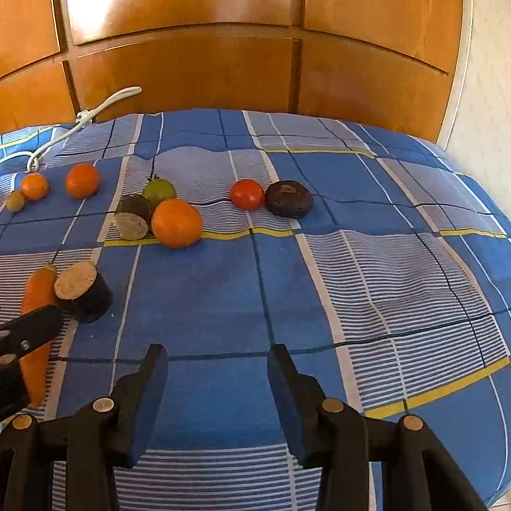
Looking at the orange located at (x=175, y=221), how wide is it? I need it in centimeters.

4 centimeters.

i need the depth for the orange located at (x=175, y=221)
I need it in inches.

8 inches.

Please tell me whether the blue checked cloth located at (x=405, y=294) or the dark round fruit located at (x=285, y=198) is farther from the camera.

The dark round fruit.

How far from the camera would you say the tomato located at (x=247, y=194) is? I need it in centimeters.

24 centimeters.

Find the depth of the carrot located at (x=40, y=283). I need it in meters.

0.17 meters.

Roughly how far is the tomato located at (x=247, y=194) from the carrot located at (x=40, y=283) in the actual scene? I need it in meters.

0.18 meters.

